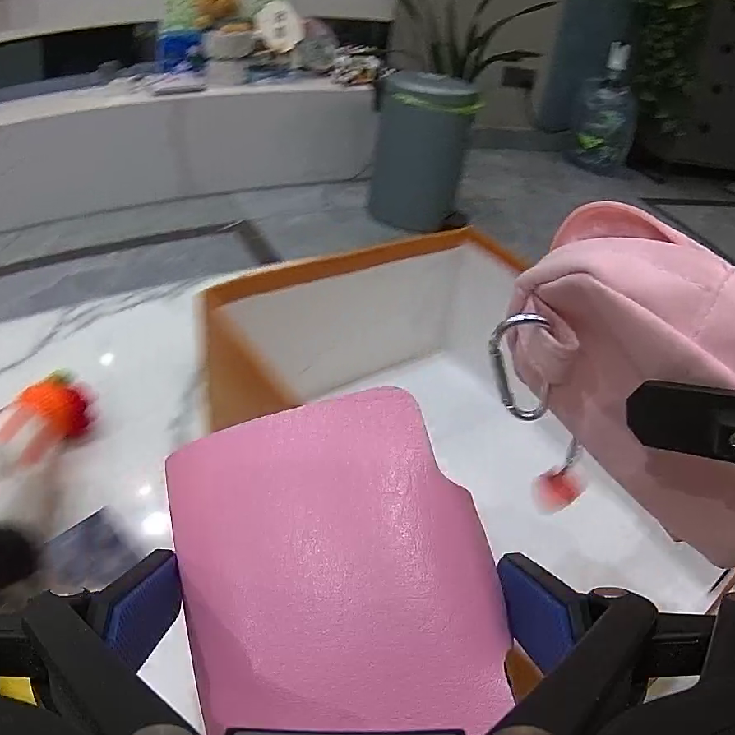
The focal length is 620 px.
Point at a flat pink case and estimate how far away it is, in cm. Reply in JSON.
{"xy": [336, 557], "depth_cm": 13.6}
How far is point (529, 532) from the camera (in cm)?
37.9
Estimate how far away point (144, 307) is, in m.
0.510
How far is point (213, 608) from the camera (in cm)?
13.7
